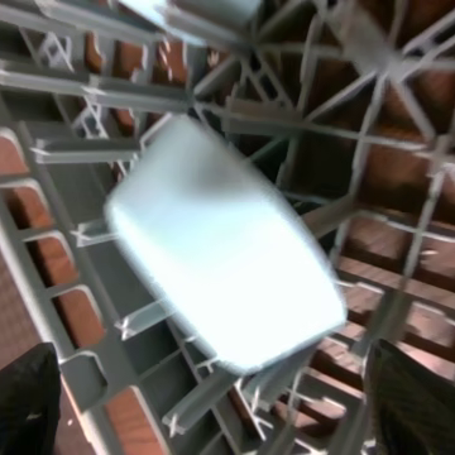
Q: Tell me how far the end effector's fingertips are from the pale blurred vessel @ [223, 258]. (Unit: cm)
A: 5.4 centimetres
